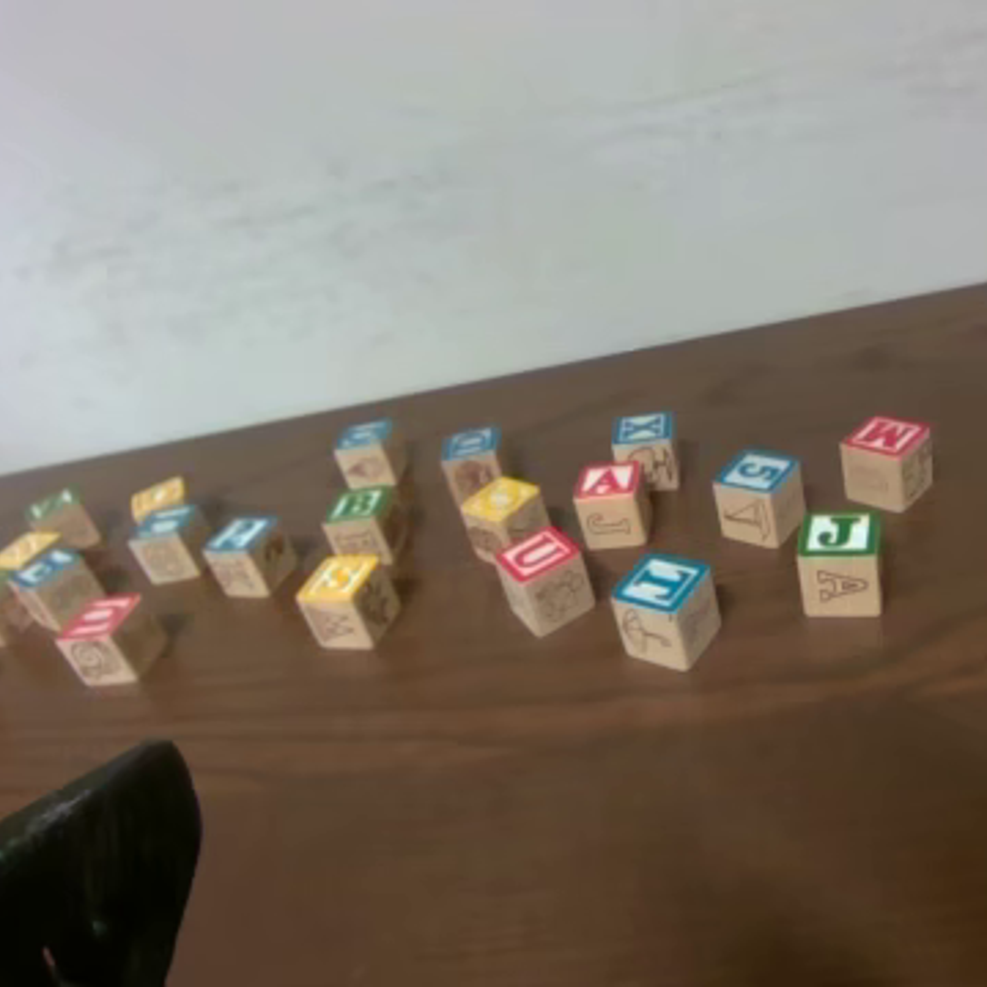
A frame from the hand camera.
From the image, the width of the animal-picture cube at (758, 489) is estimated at 1.5 inches.
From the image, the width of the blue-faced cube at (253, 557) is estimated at 1.5 inches.
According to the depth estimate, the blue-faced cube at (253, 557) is 17.5 inches from the camera.
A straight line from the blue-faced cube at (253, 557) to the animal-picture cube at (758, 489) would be 9.9 inches long.
